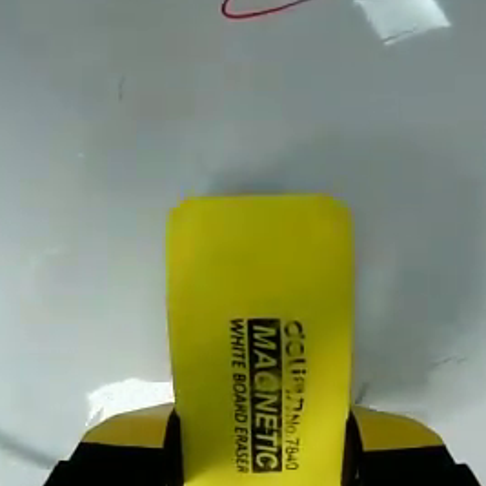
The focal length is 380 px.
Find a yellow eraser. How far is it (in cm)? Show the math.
Location: (259, 264)
Edges: (173, 371), (350, 371)
Apparent span = 350 - 173 = 177 px
Physical span ≈ 4.4 cm
Distance = focal length · physical span / apparent span = 380 · 4.4 / 177 = 9.4 cm
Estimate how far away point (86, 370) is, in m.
0.129
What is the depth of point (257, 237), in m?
0.093
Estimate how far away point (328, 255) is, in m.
0.093
